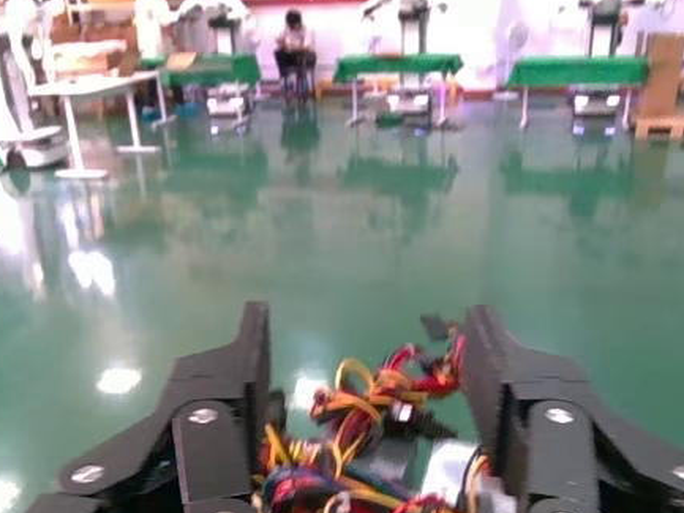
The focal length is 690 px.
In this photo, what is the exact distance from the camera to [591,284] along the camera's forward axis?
278.3cm

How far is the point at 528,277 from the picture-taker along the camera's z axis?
292.6cm

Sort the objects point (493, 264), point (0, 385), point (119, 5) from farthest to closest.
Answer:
point (119, 5) > point (493, 264) > point (0, 385)

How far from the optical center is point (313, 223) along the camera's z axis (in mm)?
3885

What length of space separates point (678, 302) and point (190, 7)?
5.790m

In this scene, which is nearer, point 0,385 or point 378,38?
point 0,385

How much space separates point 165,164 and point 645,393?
4.047 meters

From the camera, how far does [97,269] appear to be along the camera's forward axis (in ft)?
11.249

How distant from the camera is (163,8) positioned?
6950 millimetres

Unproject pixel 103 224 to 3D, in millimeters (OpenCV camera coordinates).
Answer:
(-1414, -184, 4070)

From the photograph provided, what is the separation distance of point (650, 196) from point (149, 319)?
8.549ft

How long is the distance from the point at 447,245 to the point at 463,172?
1174mm

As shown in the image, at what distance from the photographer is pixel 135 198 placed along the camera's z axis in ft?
14.860

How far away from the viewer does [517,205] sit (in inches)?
147.81

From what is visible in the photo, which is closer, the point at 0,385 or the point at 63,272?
the point at 0,385

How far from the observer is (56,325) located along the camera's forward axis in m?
2.885

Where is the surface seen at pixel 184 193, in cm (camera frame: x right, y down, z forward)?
(-104.6, -41.2, 457.8)

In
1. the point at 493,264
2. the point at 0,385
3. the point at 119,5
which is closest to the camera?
the point at 0,385

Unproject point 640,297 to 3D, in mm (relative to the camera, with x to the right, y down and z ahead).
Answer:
(1136, 159, 2646)

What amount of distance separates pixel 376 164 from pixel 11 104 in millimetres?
3409

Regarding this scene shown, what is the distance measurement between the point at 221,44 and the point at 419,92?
215.3 cm

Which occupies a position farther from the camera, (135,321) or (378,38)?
(378,38)

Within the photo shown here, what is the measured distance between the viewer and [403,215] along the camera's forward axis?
12.641 feet
